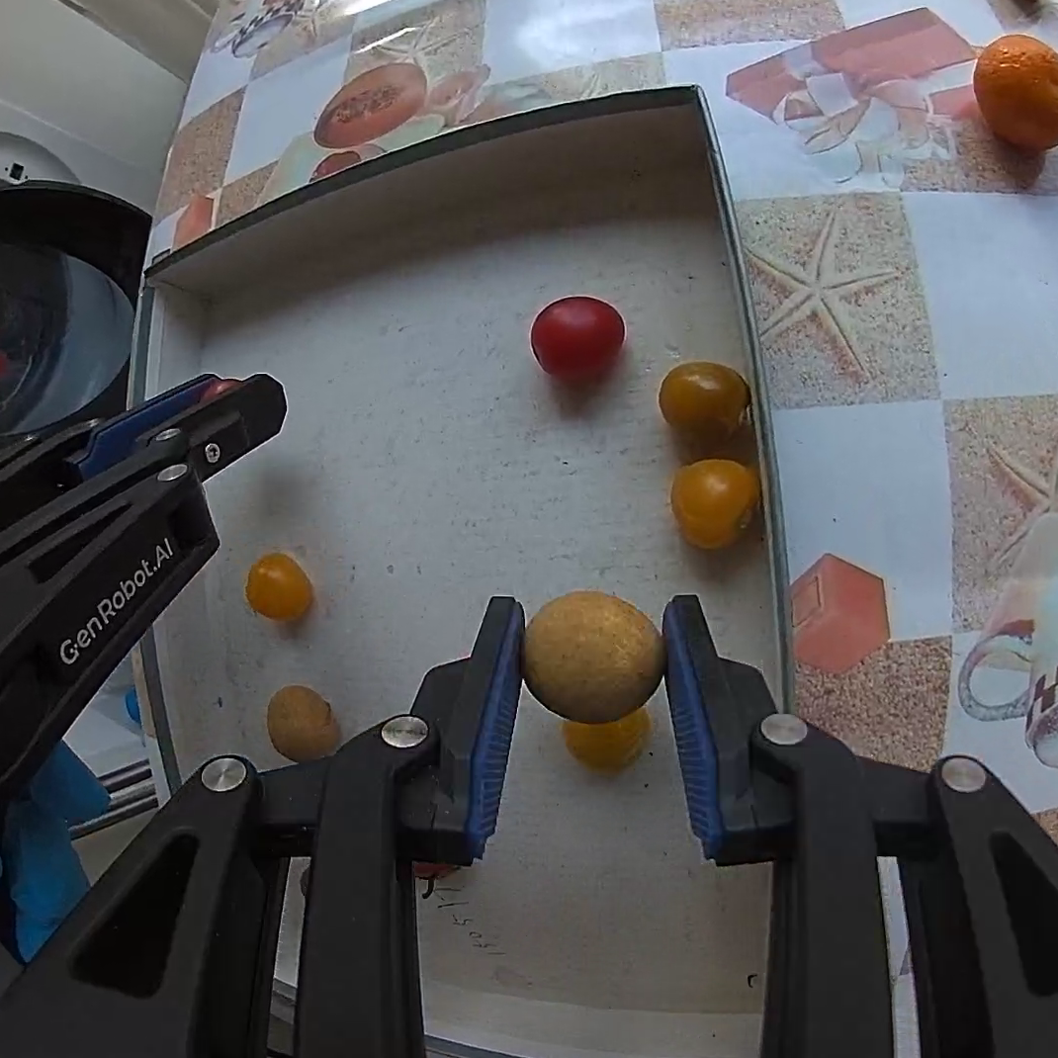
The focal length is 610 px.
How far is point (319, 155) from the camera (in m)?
0.208
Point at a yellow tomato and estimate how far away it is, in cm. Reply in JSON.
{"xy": [717, 490], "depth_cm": 14.1}
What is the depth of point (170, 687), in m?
0.180
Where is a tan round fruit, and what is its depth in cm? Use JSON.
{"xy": [591, 656], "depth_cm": 10.5}
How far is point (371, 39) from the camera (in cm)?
20.9
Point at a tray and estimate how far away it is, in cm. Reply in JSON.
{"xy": [432, 478], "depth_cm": 17.9}
